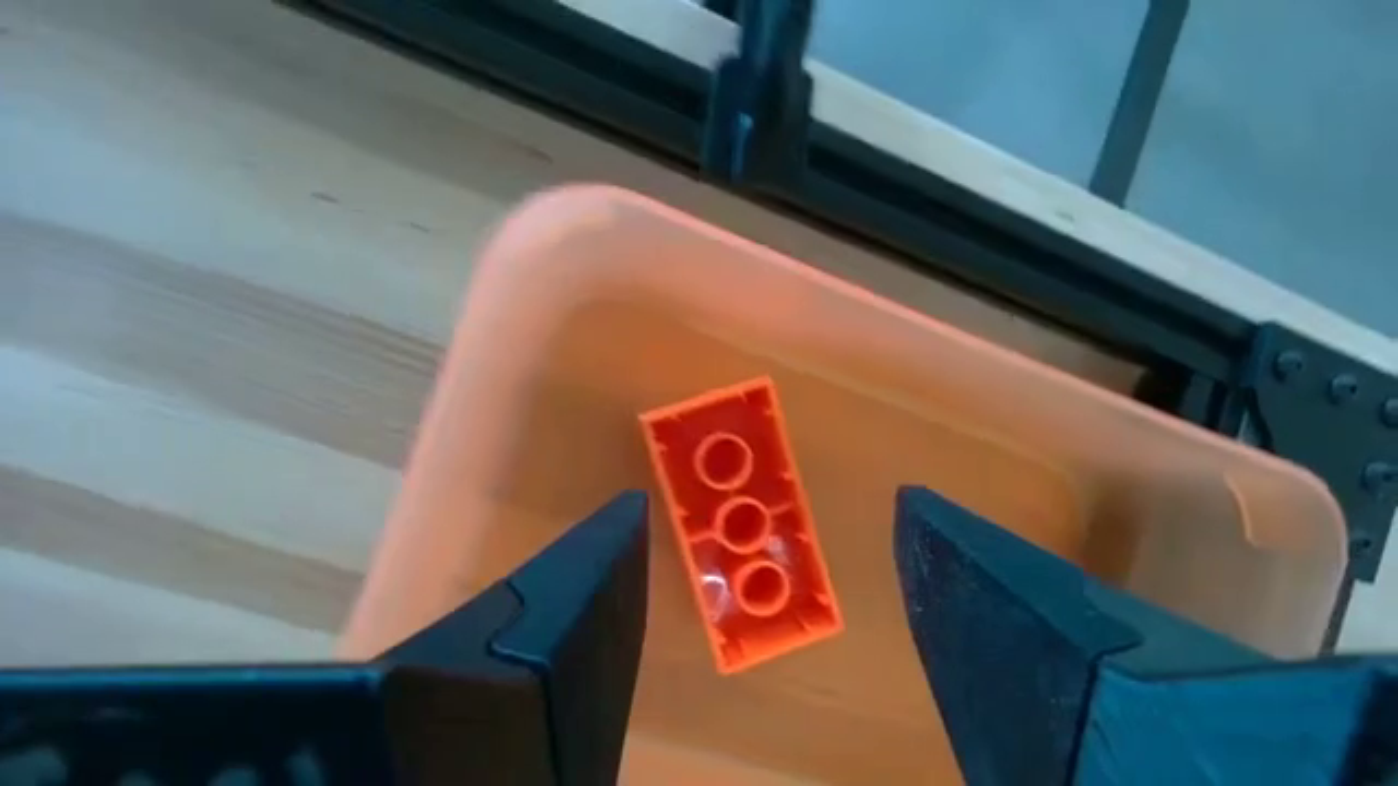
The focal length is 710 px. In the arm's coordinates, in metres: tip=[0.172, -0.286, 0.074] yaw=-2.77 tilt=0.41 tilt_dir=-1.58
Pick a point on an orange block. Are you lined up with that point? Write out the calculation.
Orange block: pixel (739, 525)
Going straight down, the gripper lands at: (717, 475)
Offset right in the picture ~ 0.007 m
Offset up in the picture ~ -0.012 m
Picture right, in the arm's axes = (cos(yaw), sin(yaw)) = (cos(-2.77), sin(-2.77)) = (-0.932, -0.363)
Picture up, in the arm's axes = (-sin(yaw), cos(yaw)) = (0.363, -0.932)
Move = offset right * picture right + offset up * picture up = 0.007 * (-0.932, -0.363) + (-0.012) * (0.363, -0.932) = (-0.011, 0.009) m
Target = tip + move = (0.172, -0.286) + (-0.011, 0.009) = (0.161, -0.277) m
Length of the move = sqrt((-0.011)**2 + 0.009**2) = 0.014 m
Lined up (within 0.02 m)? 0.014 < 0.02, so yes
